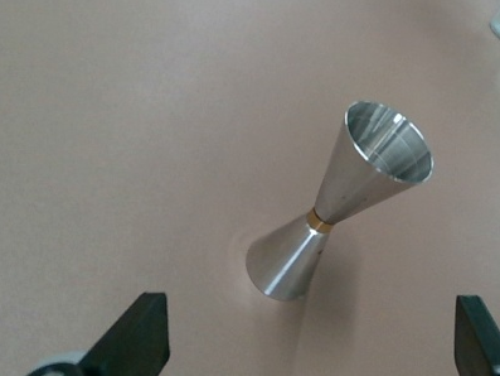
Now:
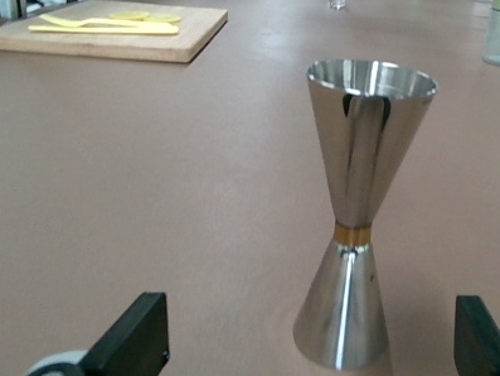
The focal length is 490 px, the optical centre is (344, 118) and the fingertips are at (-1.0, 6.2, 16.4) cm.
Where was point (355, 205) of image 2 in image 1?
[333, 212]
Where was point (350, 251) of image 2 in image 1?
[313, 232]
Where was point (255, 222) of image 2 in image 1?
[241, 138]
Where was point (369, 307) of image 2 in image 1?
[307, 268]
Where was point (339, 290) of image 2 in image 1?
[291, 250]
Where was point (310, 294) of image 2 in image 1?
[269, 237]
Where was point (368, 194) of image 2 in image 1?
[344, 212]
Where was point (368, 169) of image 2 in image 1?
[353, 203]
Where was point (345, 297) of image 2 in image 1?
[294, 256]
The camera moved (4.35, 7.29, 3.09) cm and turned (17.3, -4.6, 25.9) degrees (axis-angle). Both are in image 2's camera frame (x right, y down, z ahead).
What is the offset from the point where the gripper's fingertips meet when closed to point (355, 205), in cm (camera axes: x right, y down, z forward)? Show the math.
In image 1: (333, 212)
Lens distortion: small
Corrected for the turn = (333, 212) rotated by (-17.3, 4.6, -25.9) degrees = (455, 361)
Disparity in y = 361 - 205 = 156 px
Pixels from centre = 361 - 118 = 243 px
Depth = (focal length * move down - pixels from centre * move ahead) / disparity = (490 * 7.29 - 243 * 3.09) / 156 = (3572.1 - 750.87) / 156 = 2821.23 / 156 = 18.1 cm
Right of the camera = (x - centre x) * depth / focal length = (355 - 344) * 18.1 / 490 = 0.4 cm
Down from the camera = (y - centre y) * depth / focal length = (205 - 118) * 18.1 / 490 = 3.2 cm
From the fingertips = (right, down, depth) - fingertips = (0.4, 3.2, 18.1) - (-1.0, 6.2, 16.4) = (1.4, -3.0, 1.7) cm
Between the fingers? no
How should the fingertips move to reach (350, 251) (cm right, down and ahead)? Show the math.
In image 1: (313, 232)
Lens distortion: small
Corrected for the turn = (313, 232) rotated by (-17.3, 4.6, -25.9) degrees = (446, 394)
Disparity in y = 394 - 251 = 143 px
Pixels from centre = 394 - 118 = 276 px
Depth = (focal length * move down - pixels from centre * move ahead) / disparity = (490 * 7.29 - 276 * 3.09) / 143 = (3572.1 - 852.84) / 143 = 2719.26 / 143 = 19.0 cm
Right of the camera = (x - centre x) * depth / focal length = (350 - 344) * 19.0 / 490 = 0.2 cm
Down from the camera = (y - centre y) * depth / focal length = (251 - 118) * 19.0 / 490 = 5.2 cm
From the fingertips = (right, down, depth) - fingertips = (0.2, 5.2, 19.0) - (-1.0, 6.2, 16.4) = (1.2, -1.0, 2.6) cm
Between the fingers? no
